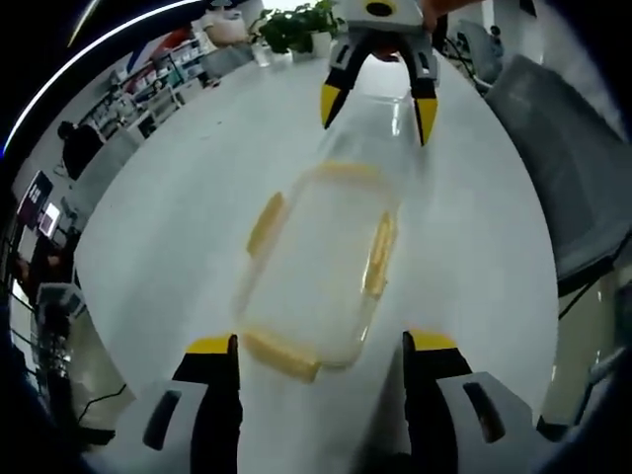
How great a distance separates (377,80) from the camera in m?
0.374

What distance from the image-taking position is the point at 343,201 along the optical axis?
204 mm

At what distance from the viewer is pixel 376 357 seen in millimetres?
130

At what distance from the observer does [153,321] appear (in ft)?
0.571

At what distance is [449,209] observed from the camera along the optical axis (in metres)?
0.177

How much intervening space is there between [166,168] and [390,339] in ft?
1.657

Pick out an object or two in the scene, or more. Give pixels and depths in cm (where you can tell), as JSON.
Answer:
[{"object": "clear container", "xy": [318, 266]}, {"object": "white table", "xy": [168, 227], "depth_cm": 24.5}, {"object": "yellow latches", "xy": [264, 224], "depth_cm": 20.8}]

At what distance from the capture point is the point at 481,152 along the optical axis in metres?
0.210

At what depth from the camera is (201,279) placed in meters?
0.190

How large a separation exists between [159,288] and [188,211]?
114 millimetres

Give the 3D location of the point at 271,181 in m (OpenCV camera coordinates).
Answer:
(-0.060, -0.068, 0.241)

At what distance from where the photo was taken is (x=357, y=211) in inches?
7.67

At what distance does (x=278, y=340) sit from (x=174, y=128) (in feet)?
2.480

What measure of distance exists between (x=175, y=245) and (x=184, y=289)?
0.071m

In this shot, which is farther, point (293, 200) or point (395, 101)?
point (395, 101)

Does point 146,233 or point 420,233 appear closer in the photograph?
point 420,233

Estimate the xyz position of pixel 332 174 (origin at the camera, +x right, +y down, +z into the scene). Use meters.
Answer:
(0.013, -0.071, 0.227)

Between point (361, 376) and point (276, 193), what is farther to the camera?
point (276, 193)
